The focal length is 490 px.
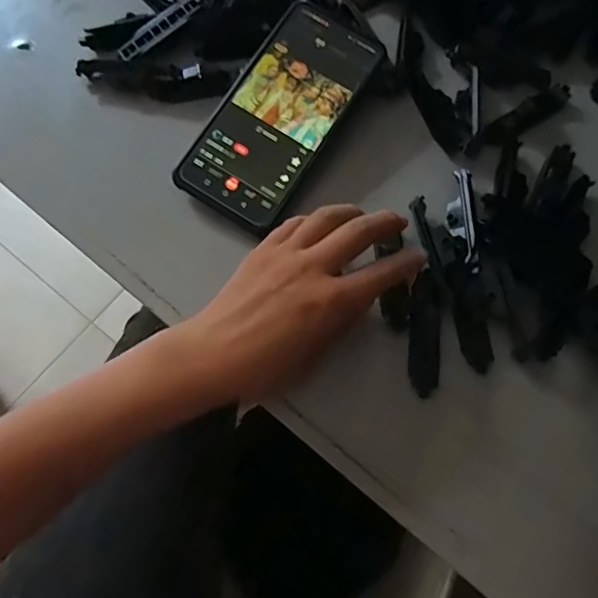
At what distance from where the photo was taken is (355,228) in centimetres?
28.0

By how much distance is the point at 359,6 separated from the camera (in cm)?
40.2

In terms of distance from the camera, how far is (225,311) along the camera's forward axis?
0.907 feet

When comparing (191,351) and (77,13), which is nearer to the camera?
(191,351)

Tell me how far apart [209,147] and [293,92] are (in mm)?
73

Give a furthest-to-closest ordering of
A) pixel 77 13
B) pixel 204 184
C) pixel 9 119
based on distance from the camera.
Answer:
pixel 77 13
pixel 9 119
pixel 204 184

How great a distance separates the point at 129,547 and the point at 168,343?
24.9 cm

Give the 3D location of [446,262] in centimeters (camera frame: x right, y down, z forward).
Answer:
(9.7, -2.4, 31.8)

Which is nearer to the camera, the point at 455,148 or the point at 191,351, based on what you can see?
the point at 191,351

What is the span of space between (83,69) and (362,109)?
219 millimetres

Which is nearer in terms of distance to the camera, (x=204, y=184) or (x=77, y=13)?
(x=204, y=184)

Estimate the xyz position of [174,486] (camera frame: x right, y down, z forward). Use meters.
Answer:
(-0.109, 0.165, 0.450)

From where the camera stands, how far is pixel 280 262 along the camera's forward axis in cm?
28.3

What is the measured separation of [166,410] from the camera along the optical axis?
0.275 meters

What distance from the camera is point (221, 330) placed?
0.271 metres

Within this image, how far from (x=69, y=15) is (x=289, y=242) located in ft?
1.031

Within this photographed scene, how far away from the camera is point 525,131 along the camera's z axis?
36.2cm

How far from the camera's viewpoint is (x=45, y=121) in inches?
15.06

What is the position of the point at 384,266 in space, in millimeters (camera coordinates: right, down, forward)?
(49, -19, 281)

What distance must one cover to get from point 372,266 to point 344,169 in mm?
109

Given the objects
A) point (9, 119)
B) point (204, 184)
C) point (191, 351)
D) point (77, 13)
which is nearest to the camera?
point (191, 351)

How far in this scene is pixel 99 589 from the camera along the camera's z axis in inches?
16.11

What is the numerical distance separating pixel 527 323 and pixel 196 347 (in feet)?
0.672
